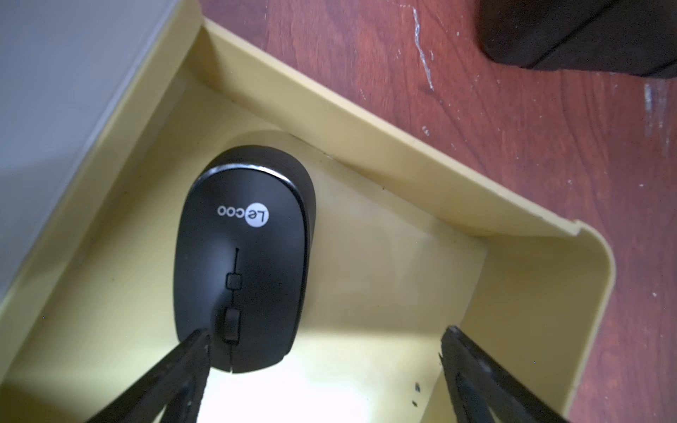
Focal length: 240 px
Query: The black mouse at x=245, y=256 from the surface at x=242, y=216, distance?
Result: 1.5 centimetres
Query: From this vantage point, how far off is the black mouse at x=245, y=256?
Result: 9.4 centimetres
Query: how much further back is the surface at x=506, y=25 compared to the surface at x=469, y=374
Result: 4.6 centimetres
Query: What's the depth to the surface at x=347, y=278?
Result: 13.2 centimetres
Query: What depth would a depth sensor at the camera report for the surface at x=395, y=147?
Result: 9.1 centimetres
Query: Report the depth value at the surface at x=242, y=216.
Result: 9.4 centimetres
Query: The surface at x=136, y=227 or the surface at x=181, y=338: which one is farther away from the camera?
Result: the surface at x=136, y=227
